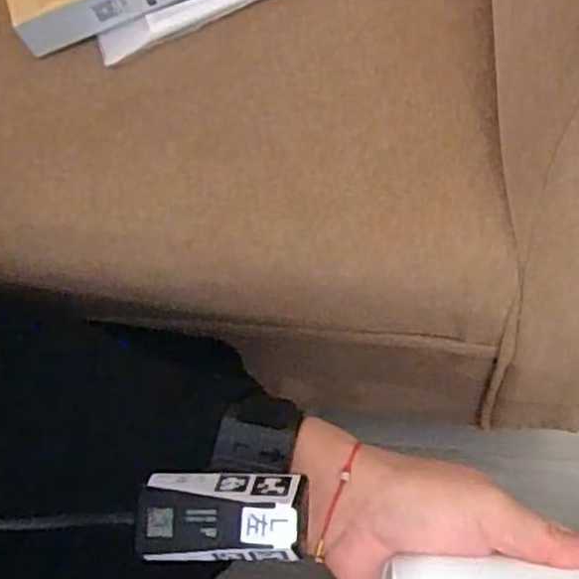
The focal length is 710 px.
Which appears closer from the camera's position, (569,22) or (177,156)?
(569,22)

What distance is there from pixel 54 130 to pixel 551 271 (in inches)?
10.48

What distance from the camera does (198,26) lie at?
399 mm

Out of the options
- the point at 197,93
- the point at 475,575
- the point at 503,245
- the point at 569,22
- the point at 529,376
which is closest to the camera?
the point at 569,22

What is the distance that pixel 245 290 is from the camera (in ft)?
1.29

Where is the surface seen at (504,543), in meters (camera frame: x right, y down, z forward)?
(0.097, 0.114, 0.313)

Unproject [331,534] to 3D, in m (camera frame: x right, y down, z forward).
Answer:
(0.020, 0.112, 0.327)

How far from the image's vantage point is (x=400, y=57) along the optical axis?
14.55 inches

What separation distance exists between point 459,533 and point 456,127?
194 millimetres

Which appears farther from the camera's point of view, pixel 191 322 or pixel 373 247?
pixel 191 322

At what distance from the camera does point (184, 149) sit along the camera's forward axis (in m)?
0.37

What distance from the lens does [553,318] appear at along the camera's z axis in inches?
14.57

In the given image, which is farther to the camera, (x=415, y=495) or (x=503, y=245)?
(x=503, y=245)

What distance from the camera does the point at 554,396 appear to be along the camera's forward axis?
482 millimetres

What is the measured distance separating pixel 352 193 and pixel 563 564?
0.20 m

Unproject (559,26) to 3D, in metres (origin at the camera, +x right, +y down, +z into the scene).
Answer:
(0.092, -0.090, 0.232)

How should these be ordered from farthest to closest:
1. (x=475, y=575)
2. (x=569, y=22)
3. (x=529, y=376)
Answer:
1. (x=529, y=376)
2. (x=475, y=575)
3. (x=569, y=22)

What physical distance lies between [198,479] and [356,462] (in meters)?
0.07

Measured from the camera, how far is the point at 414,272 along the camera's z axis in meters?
0.36

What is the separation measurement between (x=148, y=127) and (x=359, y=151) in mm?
112

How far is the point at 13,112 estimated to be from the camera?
1.305ft

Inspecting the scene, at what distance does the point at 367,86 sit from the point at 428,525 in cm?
21.7

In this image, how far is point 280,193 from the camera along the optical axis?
359 mm
